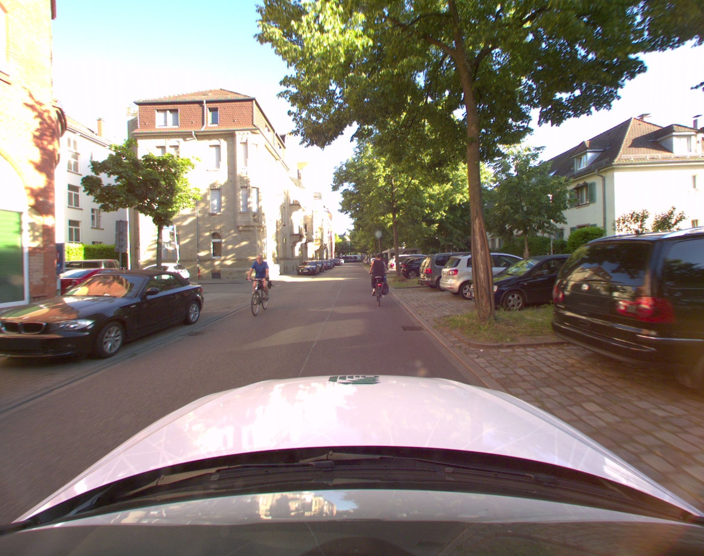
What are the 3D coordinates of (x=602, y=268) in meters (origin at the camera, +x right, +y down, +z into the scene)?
(2.93, -0.11, 3.65)

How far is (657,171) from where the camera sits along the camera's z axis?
61.0 ft

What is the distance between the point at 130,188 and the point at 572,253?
1547cm

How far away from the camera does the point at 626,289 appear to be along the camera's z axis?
3.37m

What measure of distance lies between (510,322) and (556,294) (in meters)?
1.68

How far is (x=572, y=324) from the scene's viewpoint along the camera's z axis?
423cm

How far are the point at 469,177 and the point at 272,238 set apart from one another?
26.0m

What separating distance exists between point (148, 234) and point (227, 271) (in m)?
7.04

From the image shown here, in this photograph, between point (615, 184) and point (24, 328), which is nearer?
point (24, 328)

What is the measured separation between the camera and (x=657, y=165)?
18.6 m

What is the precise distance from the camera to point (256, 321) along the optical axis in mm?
8038

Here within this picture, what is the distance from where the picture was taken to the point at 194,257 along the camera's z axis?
2466cm

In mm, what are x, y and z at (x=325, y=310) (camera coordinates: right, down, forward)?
(-813, 939, 9259)

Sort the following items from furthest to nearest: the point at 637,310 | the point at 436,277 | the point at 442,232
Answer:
the point at 442,232 > the point at 436,277 > the point at 637,310

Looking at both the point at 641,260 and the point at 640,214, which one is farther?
the point at 640,214

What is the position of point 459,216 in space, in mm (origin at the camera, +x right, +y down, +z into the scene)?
(9084, -5213, 26011)

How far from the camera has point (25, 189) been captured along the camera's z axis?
731cm

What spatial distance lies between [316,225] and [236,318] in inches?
1960

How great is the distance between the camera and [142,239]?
24615 mm

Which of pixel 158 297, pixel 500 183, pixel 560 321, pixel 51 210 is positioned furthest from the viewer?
pixel 500 183

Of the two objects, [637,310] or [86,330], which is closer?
[637,310]

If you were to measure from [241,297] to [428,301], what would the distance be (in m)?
7.73

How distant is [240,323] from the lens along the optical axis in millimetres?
7836
